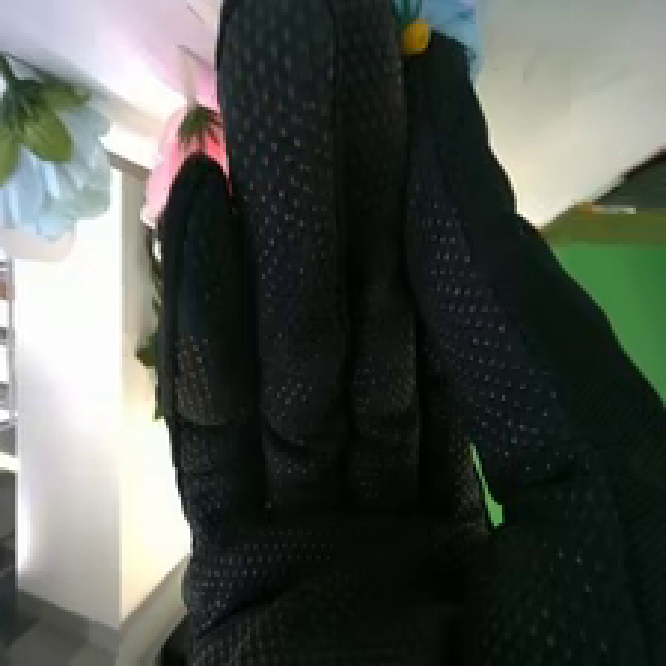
Does the spot at pixel column 84, row 438 appear deeper in the image than the blue flower @ column 57, row 182? Answer in JSON. Answer: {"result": true}
Next: depth of the spot at pixel column 69, row 572 minus depth of the spot at pixel column 587, row 200. (Unit: meters) Answer in JSON. Answer: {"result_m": 2.52}
How far does the spot at pixel column 66, row 608 lie from the point of view of this shot? (Unit: meters) Answer in JSON. Answer: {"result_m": 2.74}
Distance between the blue flower @ column 57, row 182 and the spot at pixel column 46, row 429 please
(Unit: meters) Answer in JSON. Answer: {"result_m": 3.48}
How far do you reckon the spot at pixel column 69, row 572 is from the spot at pixel column 587, row 200? (Unit: meters) Answer in JSON. Answer: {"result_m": 3.63}
